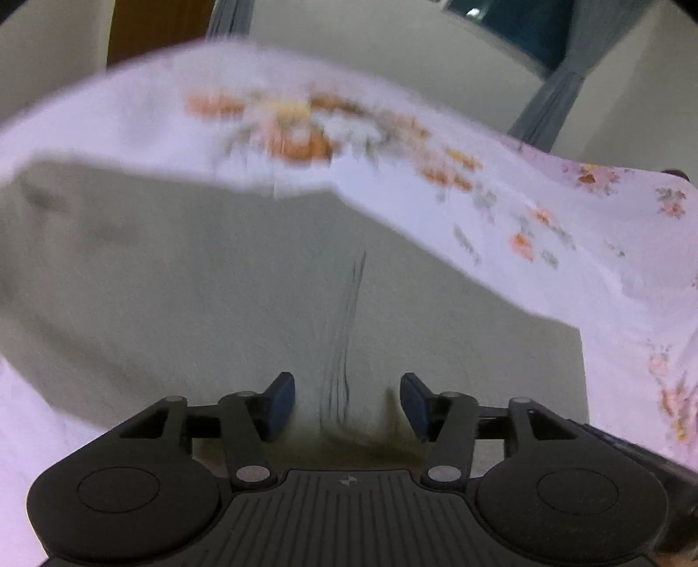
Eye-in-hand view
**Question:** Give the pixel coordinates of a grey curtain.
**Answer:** [554, 105]

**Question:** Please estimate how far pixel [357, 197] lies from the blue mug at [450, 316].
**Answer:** no blue mug in this image

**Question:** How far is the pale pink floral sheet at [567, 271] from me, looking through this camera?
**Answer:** 18.4 inches

